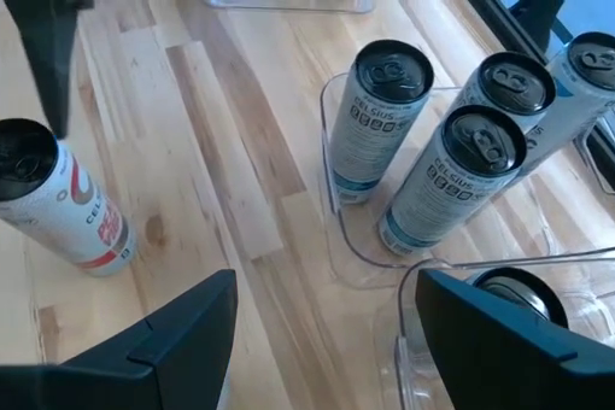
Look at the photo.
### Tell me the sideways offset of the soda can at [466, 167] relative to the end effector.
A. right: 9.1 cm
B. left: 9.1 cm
A

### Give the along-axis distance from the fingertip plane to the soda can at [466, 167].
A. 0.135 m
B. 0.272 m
A

